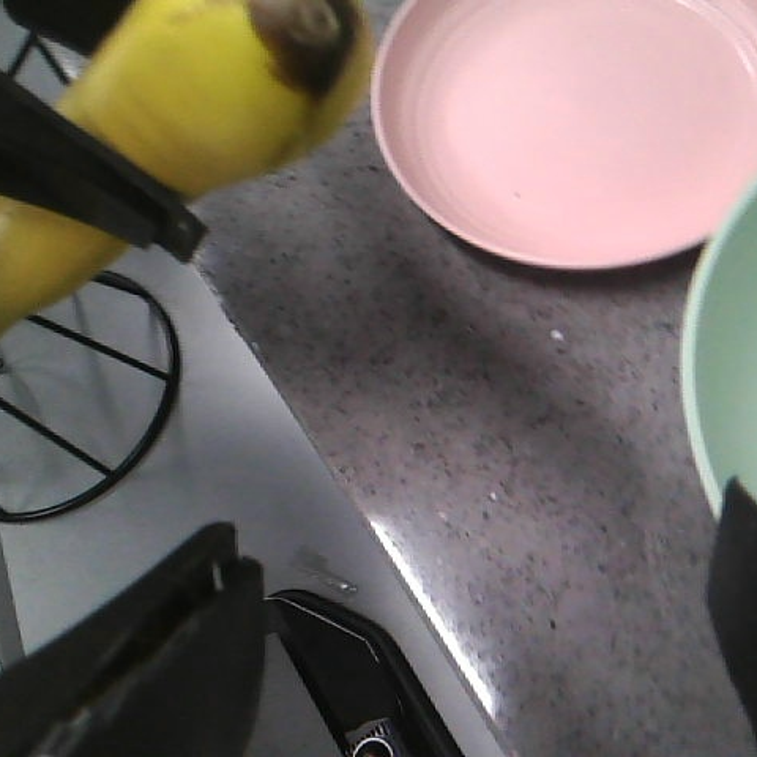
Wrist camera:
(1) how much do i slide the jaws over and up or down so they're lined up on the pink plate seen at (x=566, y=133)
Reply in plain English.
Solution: Move 0.043 metres right and 0.042 metres up to align with the pink plate seen at (x=566, y=133).
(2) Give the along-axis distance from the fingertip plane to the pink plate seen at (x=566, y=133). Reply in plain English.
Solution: Looks like 0.285 metres.
